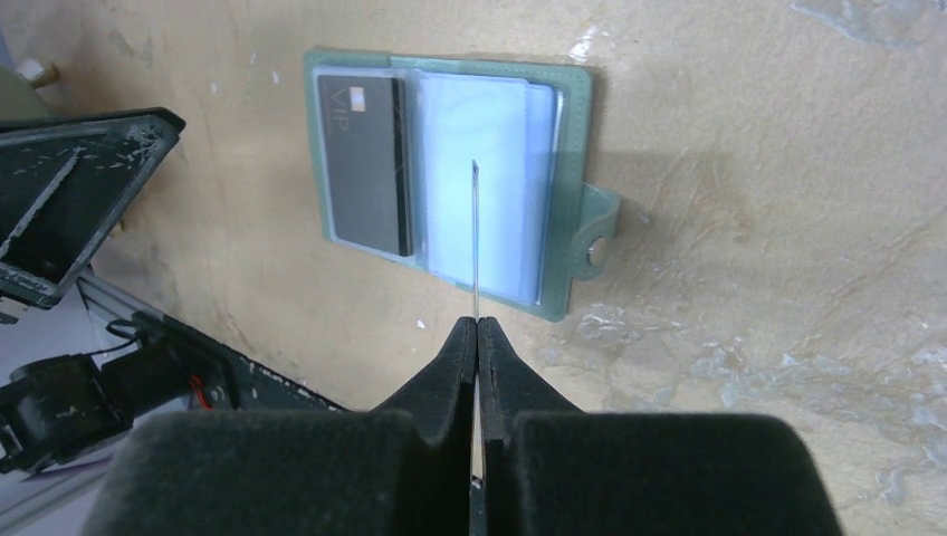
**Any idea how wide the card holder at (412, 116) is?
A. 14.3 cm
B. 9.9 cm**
B. 9.9 cm

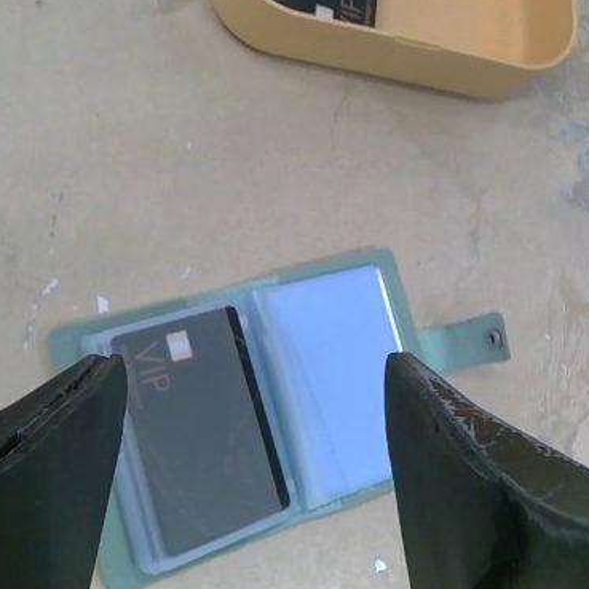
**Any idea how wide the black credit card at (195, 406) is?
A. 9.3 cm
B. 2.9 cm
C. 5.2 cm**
C. 5.2 cm

